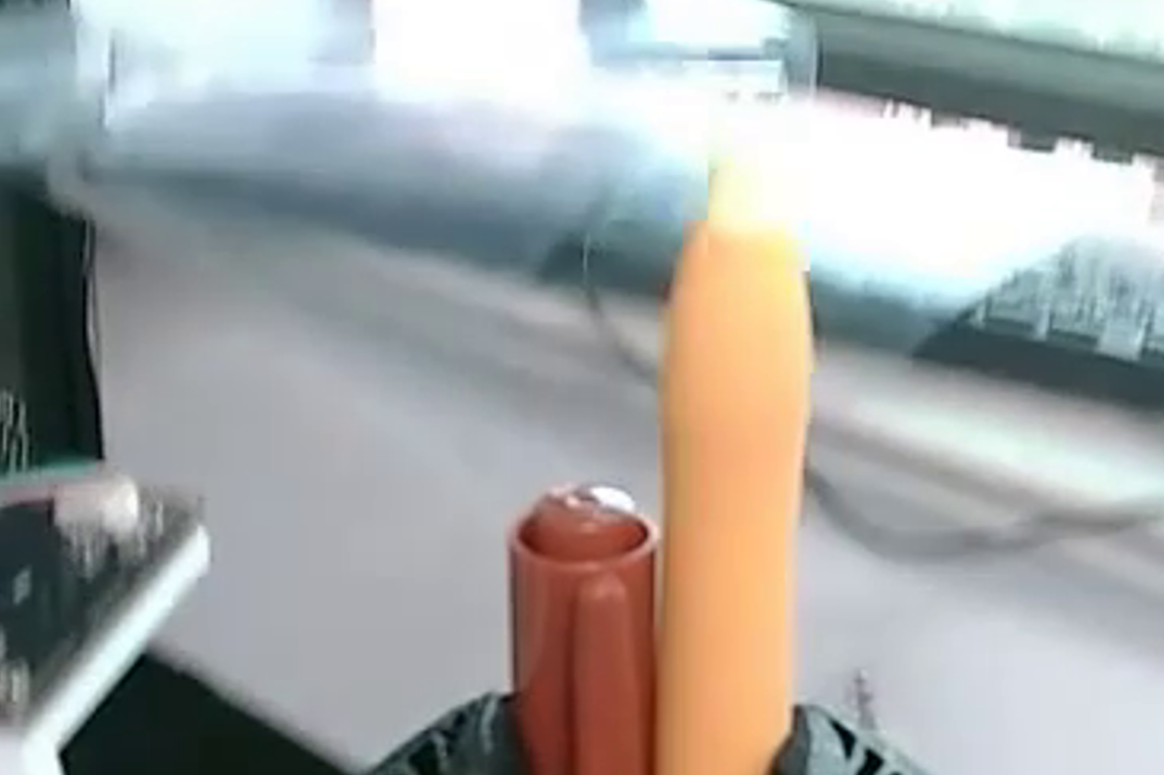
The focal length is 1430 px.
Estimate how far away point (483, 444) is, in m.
0.583
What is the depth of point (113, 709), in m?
0.733
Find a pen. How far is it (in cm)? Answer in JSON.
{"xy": [582, 687], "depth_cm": 12.9}
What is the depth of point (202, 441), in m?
0.694
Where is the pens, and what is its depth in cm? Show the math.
Pixel: (728, 559)
Endpoints: (655, 724), (786, 727)
Size in pixels = √((786 − 655)² + (727 − 724)²) = 131 px
Physical size ≈ 1.2 cm
Depth = focal length × physical size ÷ size in pixels = 1430 × 1.2 ÷ 131 = 13.1 cm
